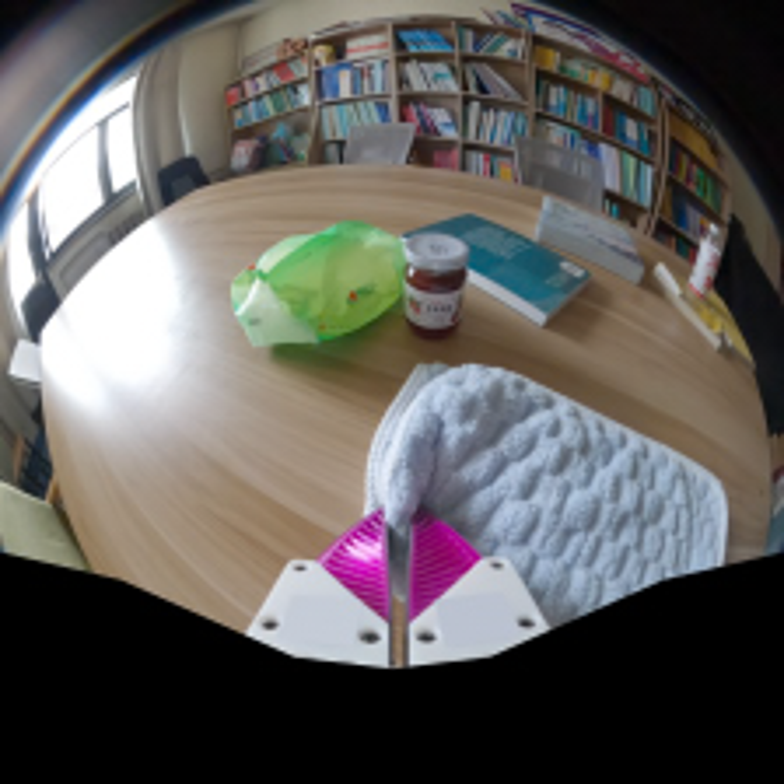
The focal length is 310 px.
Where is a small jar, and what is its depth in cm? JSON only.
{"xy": [435, 274], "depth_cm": 24.0}
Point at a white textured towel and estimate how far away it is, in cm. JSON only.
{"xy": [589, 509], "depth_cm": 15.1}
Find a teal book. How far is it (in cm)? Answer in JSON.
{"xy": [526, 274], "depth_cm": 34.3}
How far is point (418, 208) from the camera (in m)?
0.540
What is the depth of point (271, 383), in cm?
27.5
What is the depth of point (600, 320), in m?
0.321
